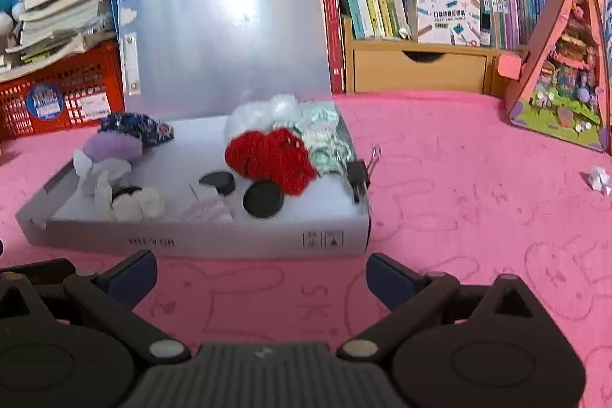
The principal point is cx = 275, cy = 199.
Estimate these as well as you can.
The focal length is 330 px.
Using the camera axes x forward, y left, z up, what are the x, y, z coordinates of the black binder clip in cm?
[24.7, -7.1, 0.3]
Hey, could you tell me where the black round disc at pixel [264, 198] sits relative to the gripper camera? Give me x, y, z in cm, with the axes defined as x forward, y left, z up.
[26.3, 0.1, -1.9]
